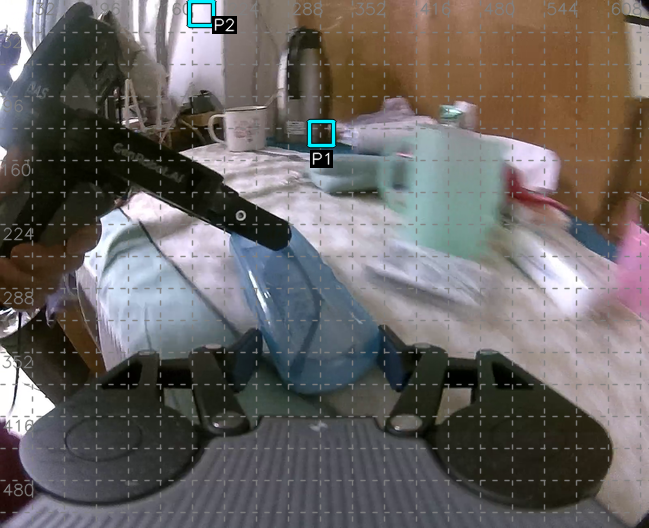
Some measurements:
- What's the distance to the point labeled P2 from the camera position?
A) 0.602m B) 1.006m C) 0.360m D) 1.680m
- A
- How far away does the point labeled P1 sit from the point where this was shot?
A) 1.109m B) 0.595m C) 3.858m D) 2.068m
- B
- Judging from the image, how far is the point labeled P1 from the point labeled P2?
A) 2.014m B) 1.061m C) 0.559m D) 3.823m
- C
